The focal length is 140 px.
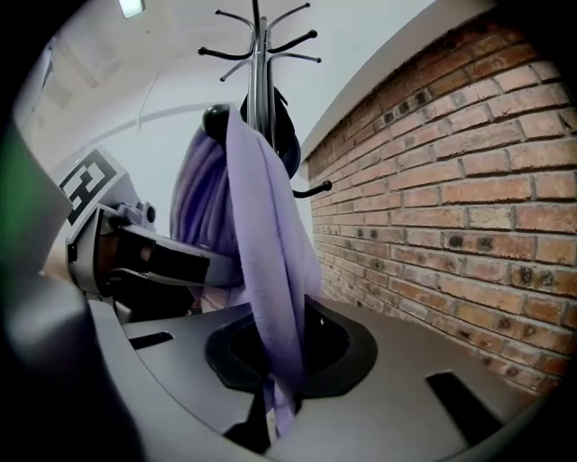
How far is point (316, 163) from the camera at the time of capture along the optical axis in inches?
34.20

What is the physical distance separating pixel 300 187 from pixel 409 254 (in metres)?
0.853

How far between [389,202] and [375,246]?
17.8 cm

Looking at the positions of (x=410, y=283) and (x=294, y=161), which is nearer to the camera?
(x=294, y=161)

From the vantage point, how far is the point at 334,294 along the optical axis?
79.8cm

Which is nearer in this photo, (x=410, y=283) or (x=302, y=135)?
(x=410, y=283)

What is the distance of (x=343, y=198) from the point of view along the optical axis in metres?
0.659

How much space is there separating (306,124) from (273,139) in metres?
0.584

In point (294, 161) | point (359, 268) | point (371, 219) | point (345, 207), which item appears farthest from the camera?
point (345, 207)

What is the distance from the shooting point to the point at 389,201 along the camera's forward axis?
407 mm

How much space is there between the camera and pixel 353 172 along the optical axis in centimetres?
55.6

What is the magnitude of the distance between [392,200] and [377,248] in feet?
0.620

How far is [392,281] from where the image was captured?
1.324 ft

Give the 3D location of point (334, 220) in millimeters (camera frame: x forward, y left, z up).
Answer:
(753, -240, 50)

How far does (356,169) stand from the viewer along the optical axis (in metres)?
0.537

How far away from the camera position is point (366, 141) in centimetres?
45.0

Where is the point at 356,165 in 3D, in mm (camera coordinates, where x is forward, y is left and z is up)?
(532, -284, 280)

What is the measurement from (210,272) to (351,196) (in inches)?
24.96

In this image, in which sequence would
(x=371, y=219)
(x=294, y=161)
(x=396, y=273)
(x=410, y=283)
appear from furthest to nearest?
(x=371, y=219), (x=396, y=273), (x=410, y=283), (x=294, y=161)

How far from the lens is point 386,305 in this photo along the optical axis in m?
0.422

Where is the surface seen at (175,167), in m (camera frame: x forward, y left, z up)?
(0.869, 0.968, 0.516)

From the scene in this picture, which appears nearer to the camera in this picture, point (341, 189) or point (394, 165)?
point (394, 165)

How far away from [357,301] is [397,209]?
471 mm
